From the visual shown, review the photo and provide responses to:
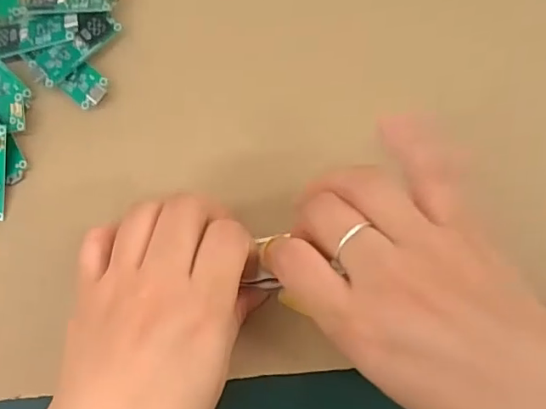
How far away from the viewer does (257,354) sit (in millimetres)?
261

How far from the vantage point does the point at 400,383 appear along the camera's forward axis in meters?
0.20

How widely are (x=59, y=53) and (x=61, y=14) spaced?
0.02m

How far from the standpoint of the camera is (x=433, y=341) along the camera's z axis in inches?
7.76

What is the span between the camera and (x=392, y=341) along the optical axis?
199 millimetres

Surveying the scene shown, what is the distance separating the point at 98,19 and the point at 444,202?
0.18 meters

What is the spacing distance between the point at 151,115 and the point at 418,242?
5.50 inches

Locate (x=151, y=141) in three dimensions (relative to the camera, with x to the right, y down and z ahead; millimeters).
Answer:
(-62, -31, 264)

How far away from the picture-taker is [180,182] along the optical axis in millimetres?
263

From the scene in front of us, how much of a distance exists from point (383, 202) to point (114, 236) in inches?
4.27

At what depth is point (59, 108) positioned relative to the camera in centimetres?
26.3

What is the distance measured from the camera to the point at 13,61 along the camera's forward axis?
0.26 meters

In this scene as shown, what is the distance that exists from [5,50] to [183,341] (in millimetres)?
180

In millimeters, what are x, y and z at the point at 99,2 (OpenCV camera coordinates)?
(-86, -97, 263)

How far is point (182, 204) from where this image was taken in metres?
0.22

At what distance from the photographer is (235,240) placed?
0.21 metres

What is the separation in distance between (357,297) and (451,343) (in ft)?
0.11

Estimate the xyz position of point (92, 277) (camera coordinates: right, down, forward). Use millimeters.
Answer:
(-75, 30, 207)
